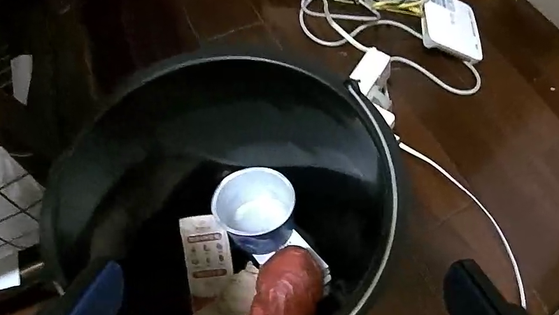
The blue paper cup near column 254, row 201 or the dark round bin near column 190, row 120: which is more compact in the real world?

the blue paper cup

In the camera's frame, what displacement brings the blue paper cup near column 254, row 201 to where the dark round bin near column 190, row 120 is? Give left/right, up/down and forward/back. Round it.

2 inches to the left, 3 inches up and 3 inches back

